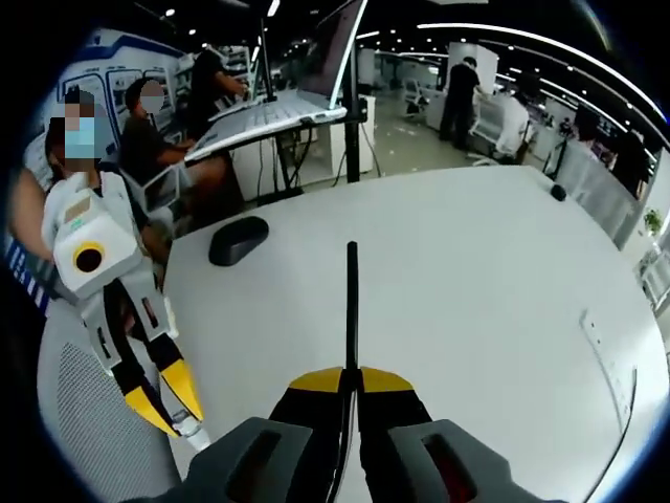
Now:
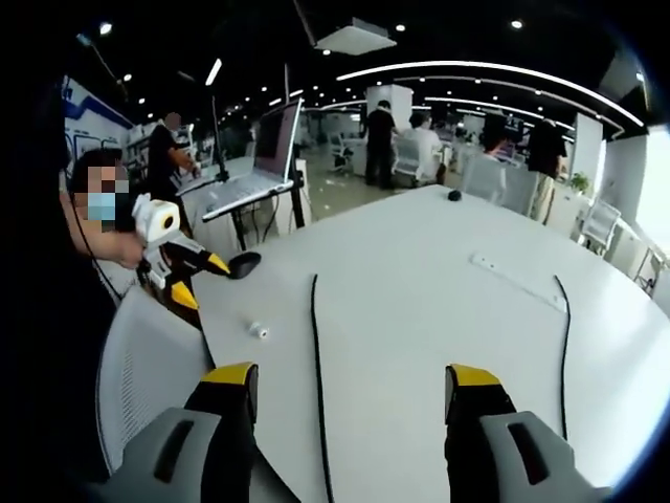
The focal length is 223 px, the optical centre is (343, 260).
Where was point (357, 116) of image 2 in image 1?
[435, 69]
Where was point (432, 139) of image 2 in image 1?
[520, 112]
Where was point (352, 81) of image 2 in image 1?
[434, 31]
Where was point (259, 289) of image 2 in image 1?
[246, 303]
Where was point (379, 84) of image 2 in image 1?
[463, 41]
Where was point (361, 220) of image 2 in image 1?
[447, 194]
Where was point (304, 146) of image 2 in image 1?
[376, 87]
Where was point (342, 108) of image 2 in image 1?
[420, 58]
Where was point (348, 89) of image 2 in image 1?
[428, 40]
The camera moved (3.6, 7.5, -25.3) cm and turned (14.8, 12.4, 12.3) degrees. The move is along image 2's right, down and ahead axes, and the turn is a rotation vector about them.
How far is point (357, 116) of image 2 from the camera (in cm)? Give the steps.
In image 1: (435, 69)
Lens distortion: too large to triangulate
Depth ≈ 482.3 cm
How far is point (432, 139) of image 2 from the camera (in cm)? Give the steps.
In image 1: (520, 112)
Lens distortion: too large to triangulate
Depth ≈ 245.1 cm
